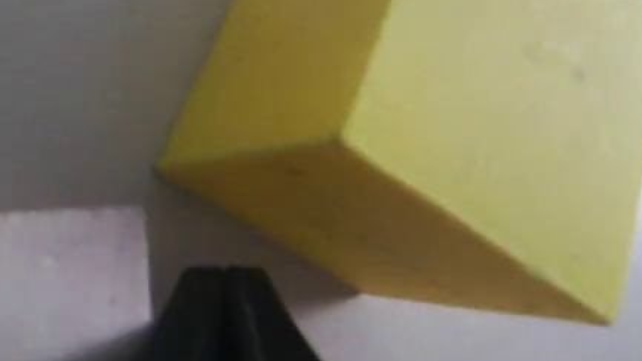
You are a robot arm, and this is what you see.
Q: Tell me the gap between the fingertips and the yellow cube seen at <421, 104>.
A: 4.7 cm
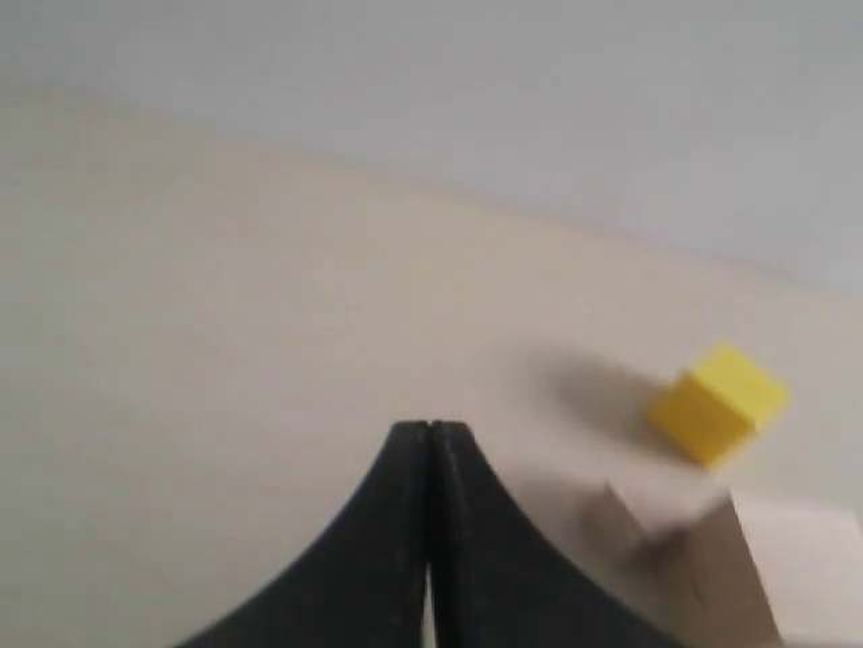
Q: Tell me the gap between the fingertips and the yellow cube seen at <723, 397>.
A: 37.6 cm
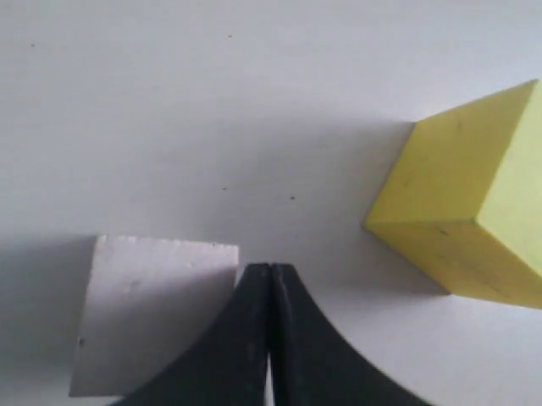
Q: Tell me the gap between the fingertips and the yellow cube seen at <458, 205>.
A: 6.8 cm
